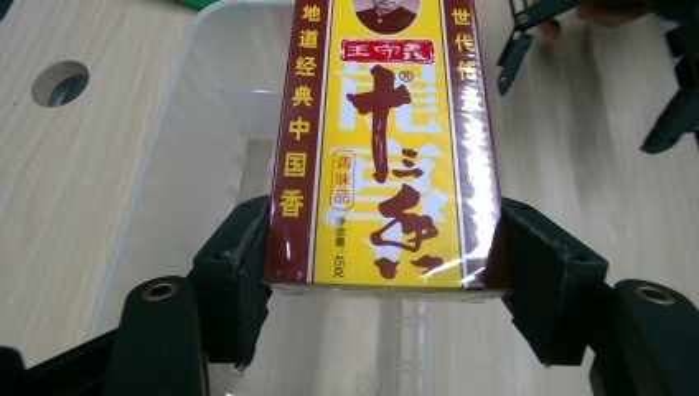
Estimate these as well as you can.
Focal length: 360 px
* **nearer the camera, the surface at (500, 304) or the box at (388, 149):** The box at (388, 149).
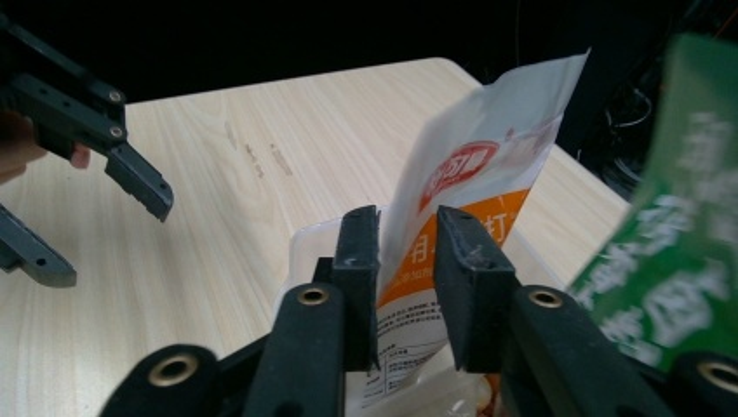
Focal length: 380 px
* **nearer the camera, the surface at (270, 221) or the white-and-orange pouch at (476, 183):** The white-and-orange pouch at (476, 183).
